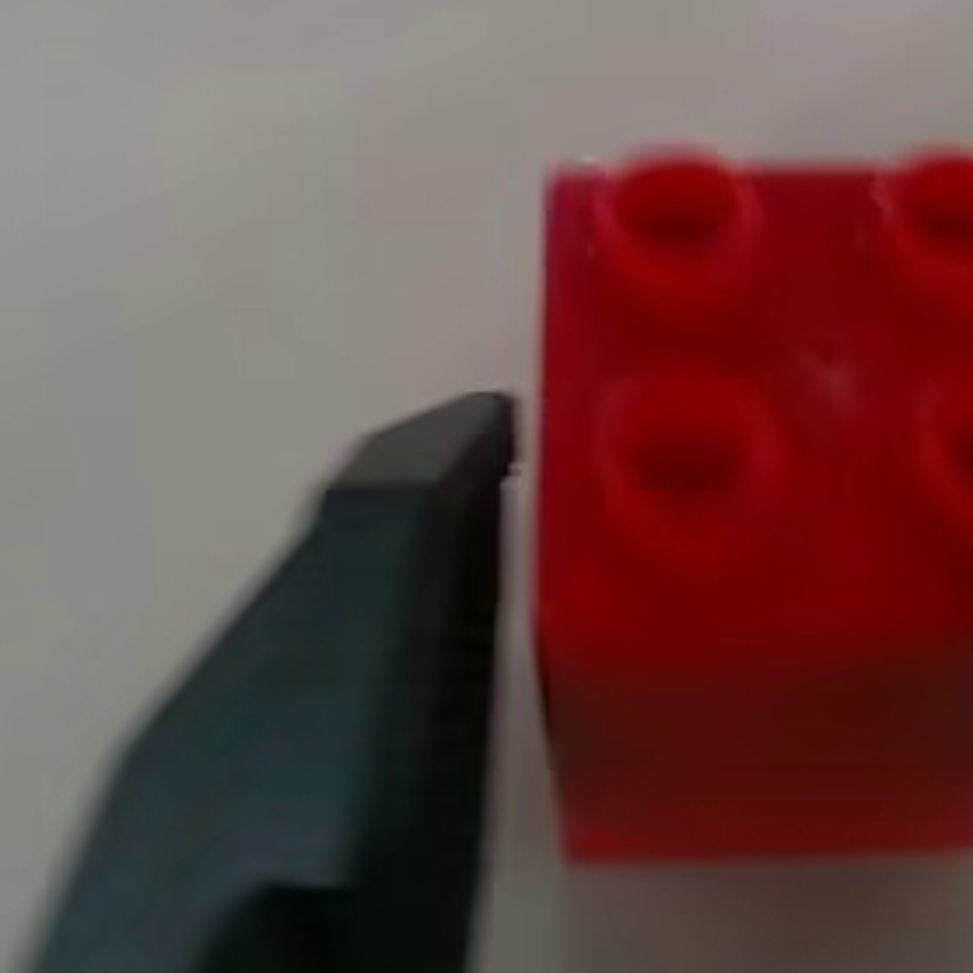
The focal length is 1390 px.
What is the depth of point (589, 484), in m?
0.071
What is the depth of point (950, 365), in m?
0.076
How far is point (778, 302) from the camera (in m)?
0.078
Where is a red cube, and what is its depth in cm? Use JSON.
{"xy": [845, 565], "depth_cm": 6.8}
